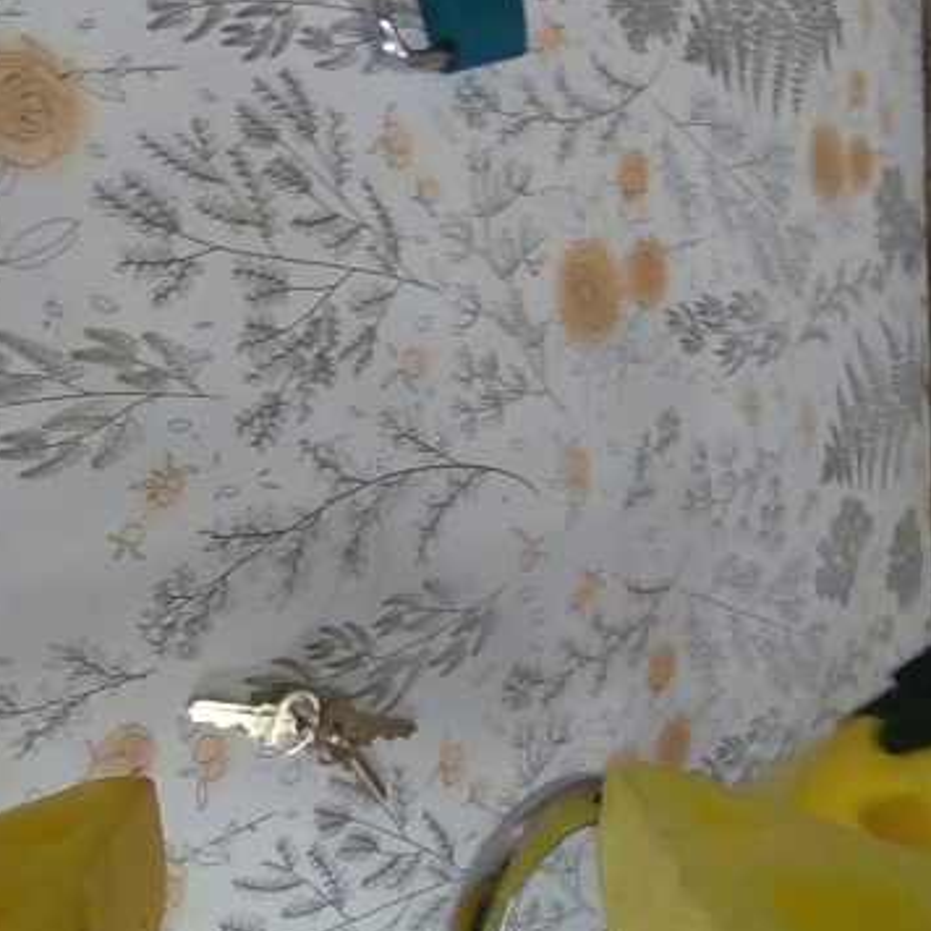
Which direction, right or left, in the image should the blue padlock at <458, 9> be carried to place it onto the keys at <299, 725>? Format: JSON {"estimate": "left"}
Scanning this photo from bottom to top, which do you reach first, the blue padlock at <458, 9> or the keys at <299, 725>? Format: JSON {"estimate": "the keys"}
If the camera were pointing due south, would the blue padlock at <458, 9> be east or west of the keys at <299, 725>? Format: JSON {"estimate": "west"}
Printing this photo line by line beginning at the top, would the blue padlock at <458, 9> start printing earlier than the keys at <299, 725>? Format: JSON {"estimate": "yes"}
